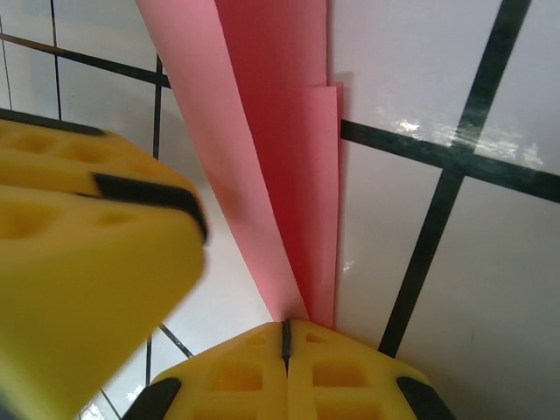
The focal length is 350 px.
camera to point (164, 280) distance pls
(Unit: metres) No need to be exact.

Approximately 0.06 m

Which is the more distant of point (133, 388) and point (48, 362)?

Point (133, 388)

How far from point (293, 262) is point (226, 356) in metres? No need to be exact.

Approximately 0.03 m

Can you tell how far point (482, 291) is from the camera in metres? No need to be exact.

Approximately 0.06 m

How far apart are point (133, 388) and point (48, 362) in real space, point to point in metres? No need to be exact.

Approximately 0.16 m

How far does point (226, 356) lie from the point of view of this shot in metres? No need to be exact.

Approximately 0.07 m

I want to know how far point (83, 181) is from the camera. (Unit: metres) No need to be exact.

Approximately 0.07 m

